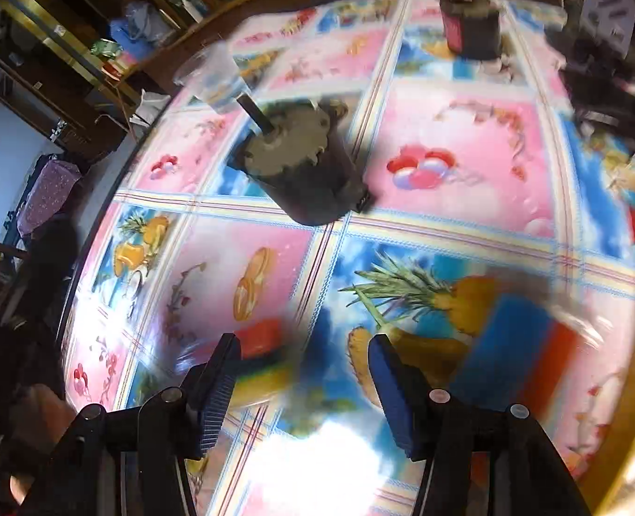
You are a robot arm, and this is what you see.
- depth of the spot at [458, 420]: 62 millimetres
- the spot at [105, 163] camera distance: 2584 millimetres
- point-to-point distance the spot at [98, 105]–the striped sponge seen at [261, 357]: 3682 millimetres
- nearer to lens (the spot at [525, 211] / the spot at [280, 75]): the spot at [525, 211]
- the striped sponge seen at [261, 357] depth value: 161 millimetres
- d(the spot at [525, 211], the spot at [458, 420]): 139 millimetres
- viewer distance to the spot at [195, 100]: 359 millimetres
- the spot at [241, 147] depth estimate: 169 millimetres
